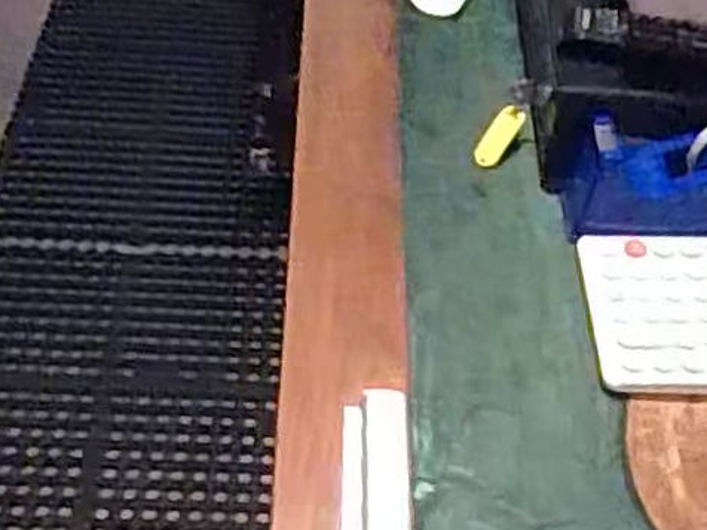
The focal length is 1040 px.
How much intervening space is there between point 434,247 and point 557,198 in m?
0.100

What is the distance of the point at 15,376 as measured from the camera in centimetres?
175.2

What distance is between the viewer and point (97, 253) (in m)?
1.918

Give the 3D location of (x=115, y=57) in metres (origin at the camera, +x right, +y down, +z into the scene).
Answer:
(-0.529, -0.461, 2.320)

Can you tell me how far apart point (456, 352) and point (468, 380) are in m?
0.037

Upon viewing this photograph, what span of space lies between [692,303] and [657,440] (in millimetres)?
110

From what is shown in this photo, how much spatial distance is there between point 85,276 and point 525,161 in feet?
4.032

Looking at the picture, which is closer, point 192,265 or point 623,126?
point 623,126

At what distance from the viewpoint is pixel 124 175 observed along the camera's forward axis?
2.123m

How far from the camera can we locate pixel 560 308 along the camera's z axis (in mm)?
725

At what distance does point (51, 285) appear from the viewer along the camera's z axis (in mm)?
1854

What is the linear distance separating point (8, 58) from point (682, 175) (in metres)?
1.883

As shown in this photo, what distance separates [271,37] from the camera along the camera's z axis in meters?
2.175

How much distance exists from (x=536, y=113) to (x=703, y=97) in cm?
12.8

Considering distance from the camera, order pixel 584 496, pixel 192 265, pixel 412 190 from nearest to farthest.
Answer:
pixel 584 496 < pixel 412 190 < pixel 192 265

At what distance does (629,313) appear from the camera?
708mm

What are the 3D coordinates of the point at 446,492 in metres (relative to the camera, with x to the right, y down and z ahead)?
(0.056, 0.137, 0.628)

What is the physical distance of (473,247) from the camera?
0.785 meters

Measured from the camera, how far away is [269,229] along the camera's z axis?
193.0 centimetres

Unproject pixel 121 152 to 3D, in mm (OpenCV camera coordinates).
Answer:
(-484, -235, 2171)

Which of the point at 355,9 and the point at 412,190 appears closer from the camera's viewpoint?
the point at 412,190

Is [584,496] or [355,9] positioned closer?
[584,496]

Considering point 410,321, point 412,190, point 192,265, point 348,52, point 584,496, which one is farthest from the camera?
point 192,265
